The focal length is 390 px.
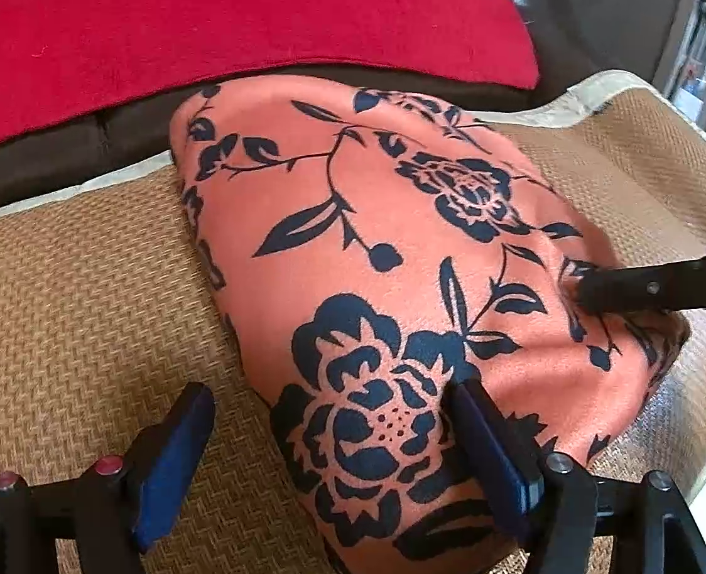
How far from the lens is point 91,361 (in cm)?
18.7

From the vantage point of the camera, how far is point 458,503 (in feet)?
0.329

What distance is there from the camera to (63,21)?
0.779 ft

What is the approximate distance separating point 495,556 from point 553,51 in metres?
0.734

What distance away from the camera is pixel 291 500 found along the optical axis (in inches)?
6.50

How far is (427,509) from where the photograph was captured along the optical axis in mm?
101

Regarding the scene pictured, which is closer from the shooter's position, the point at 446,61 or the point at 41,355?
the point at 41,355

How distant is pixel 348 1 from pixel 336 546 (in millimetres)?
507

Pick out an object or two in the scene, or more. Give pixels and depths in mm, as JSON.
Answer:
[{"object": "folded orange floral garment", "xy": [395, 256], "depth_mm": 139}, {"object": "tan woven mat", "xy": [18, 306], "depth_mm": 199}]

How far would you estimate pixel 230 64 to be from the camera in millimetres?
345

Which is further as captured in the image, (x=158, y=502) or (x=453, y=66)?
(x=453, y=66)

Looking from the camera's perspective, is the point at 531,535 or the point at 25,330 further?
the point at 25,330

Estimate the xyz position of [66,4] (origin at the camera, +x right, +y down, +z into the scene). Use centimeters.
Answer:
(-29.1, -29.5, 23.1)

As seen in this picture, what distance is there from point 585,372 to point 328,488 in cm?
10.1

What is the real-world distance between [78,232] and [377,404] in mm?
281

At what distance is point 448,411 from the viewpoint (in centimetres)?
11.8

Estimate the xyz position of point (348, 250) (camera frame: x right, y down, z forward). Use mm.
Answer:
(-2, -13, 137)

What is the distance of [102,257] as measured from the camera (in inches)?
9.58
